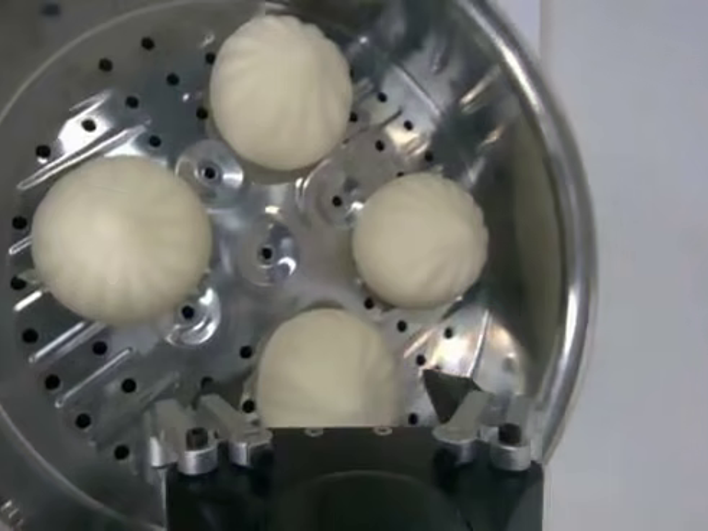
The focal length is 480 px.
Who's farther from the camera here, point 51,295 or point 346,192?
Point 346,192.
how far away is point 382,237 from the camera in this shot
About 246 mm.
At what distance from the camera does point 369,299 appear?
About 273 mm.
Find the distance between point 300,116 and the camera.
About 226 mm.
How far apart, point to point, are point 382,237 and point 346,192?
About 42 mm.
